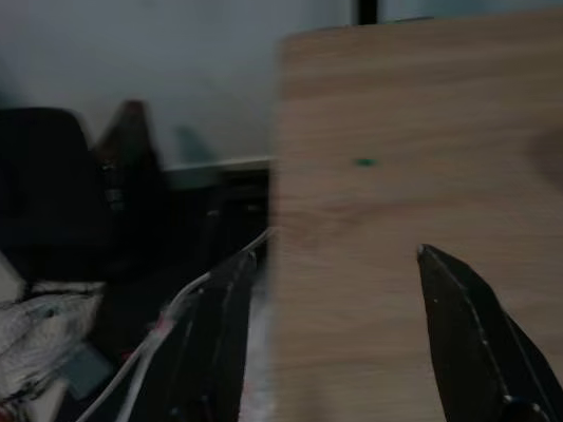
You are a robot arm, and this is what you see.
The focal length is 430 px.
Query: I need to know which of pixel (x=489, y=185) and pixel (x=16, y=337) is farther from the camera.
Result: Pixel (x=16, y=337)
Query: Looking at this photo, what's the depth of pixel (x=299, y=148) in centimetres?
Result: 35.2 centimetres
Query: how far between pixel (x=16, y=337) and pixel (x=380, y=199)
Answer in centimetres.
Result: 110.9 centimetres
